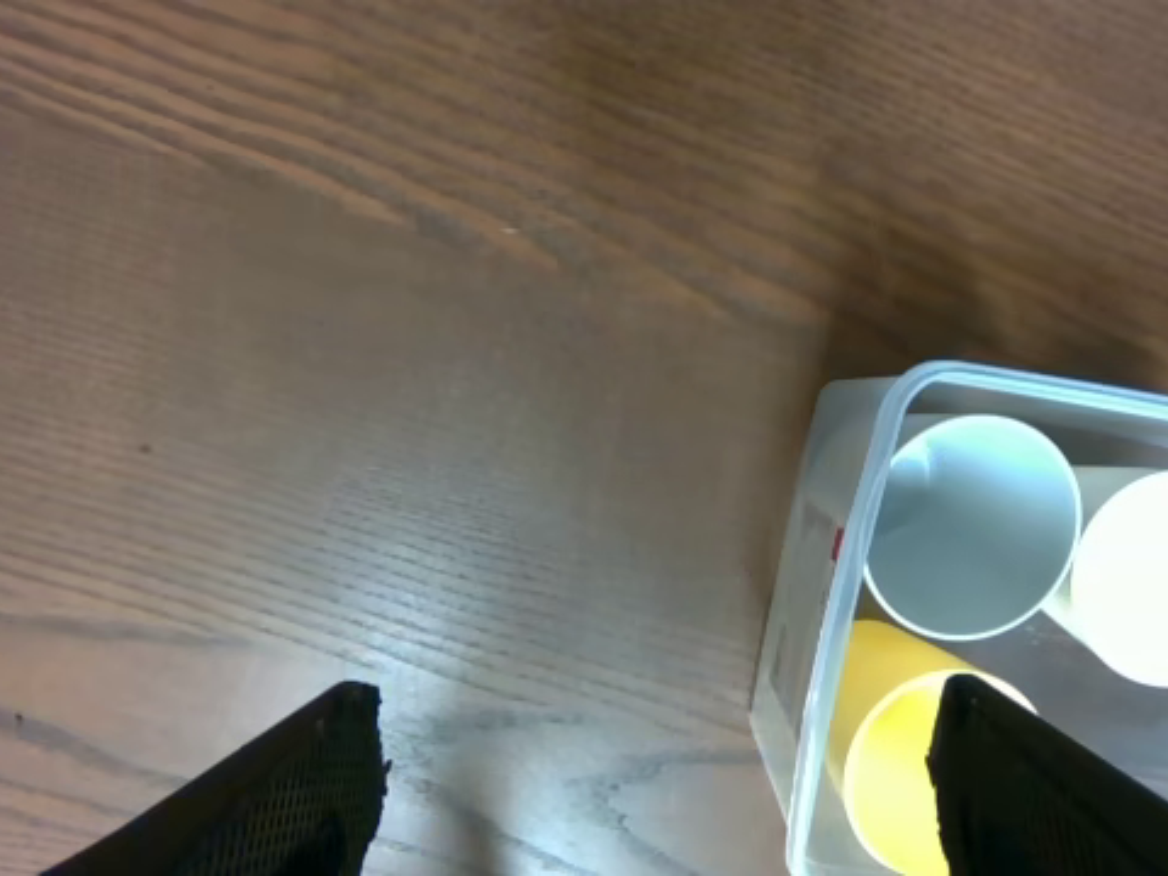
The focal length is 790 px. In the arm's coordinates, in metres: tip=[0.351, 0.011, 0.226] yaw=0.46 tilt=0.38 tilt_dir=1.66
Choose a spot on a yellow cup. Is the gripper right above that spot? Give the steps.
Yellow cup: pixel (896, 672)
Spot straight below the gripper: (557, 457)
Gap right in the image ≈ 0.115 m
Gap up in the image ≈ -0.067 m
Image right, in the arm's axes = (cos(yaw), sin(yaw)) = (cos(0.46), sin(0.46)) = (0.896, 0.444)
Image up, in the arm's axes = (-sin(yaw), cos(yaw)) = (-0.444, 0.896)
Move = gap right × image right + gap up × image up = 0.115 × (0.896, 0.444) + (-0.067) × (-0.444, 0.896) = (0.133, -0.009) m
New position = tip + move = (0.351, 0.011) + (0.133, -0.009) = (0.484, 0.002) m
Length of the move = √(0.133² + (-0.009)²) = 0.133 m
Lined up (within 0.02 m)? 0.133 ≥ 0.02, so no
